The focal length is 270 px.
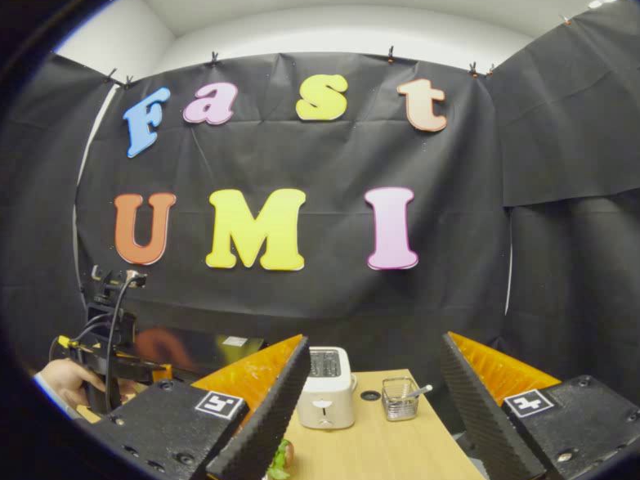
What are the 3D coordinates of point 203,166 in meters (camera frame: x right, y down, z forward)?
(-0.466, -0.318, 0.915)

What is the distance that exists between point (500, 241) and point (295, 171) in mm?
804

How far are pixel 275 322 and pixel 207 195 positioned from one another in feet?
1.90

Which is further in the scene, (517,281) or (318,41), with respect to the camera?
(318,41)

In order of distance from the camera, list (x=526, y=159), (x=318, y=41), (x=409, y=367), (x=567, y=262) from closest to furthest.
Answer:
(x=567, y=262)
(x=526, y=159)
(x=409, y=367)
(x=318, y=41)

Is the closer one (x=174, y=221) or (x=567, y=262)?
(x=567, y=262)

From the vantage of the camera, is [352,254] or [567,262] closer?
[567,262]

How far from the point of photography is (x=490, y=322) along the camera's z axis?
2.487 ft

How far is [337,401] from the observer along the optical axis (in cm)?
44.0

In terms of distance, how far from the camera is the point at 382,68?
2.995ft

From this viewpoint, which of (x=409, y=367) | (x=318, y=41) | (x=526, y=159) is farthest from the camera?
(x=318, y=41)

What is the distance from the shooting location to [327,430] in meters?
0.45

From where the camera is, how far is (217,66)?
0.93 m

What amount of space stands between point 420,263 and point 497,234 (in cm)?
31.8

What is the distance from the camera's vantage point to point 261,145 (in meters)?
0.92

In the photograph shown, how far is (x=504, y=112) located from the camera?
728mm

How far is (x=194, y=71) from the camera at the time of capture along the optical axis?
0.93m

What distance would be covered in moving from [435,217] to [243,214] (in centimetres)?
68.3

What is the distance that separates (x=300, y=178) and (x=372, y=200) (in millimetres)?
273

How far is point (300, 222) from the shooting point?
905mm

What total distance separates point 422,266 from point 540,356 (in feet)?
1.82

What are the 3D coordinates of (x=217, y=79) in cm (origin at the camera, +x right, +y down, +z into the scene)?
(-52.4, -82.6, 92.7)

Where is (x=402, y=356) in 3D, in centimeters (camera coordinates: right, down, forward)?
(27.7, 47.7, 81.0)
